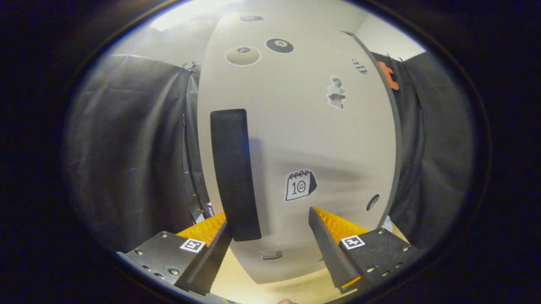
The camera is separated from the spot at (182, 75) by 653 millimetres.
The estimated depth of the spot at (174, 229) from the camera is 660 millimetres.
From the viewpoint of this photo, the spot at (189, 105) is 732 millimetres away.
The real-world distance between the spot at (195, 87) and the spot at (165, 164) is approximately 616 millimetres.
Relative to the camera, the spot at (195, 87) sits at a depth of 716 millimetres.
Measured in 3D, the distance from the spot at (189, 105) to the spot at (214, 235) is 948 millimetres.
